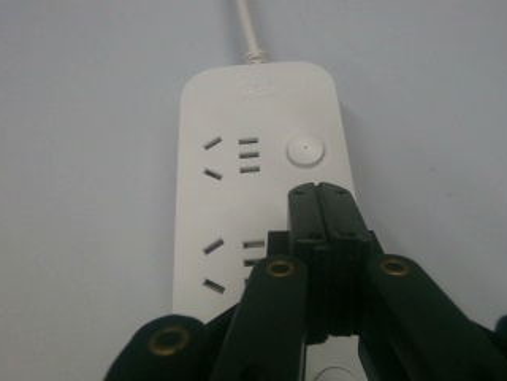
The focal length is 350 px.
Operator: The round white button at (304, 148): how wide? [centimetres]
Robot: 1.4 cm.
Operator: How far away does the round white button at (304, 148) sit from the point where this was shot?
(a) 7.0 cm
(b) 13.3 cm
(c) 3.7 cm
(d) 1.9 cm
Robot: (b)
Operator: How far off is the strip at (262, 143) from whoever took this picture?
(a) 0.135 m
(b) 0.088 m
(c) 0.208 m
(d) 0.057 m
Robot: (a)
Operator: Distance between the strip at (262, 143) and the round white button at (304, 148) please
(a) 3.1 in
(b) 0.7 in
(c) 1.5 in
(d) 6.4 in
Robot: (b)
